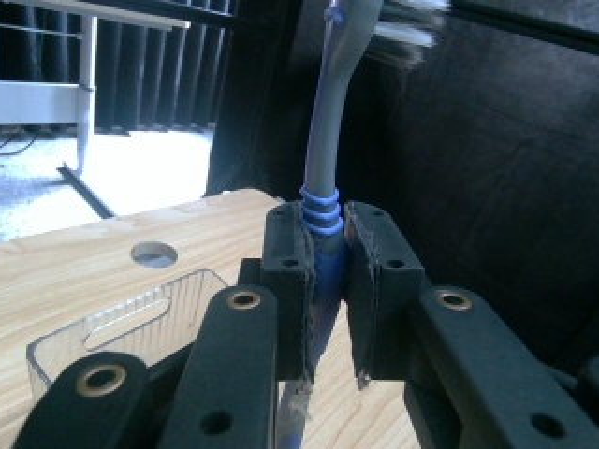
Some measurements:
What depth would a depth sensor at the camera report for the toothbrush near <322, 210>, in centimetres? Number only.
9.6
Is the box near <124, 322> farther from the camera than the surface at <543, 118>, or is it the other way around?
surface at <543, 118>
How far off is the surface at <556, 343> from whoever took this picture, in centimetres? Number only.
114.1
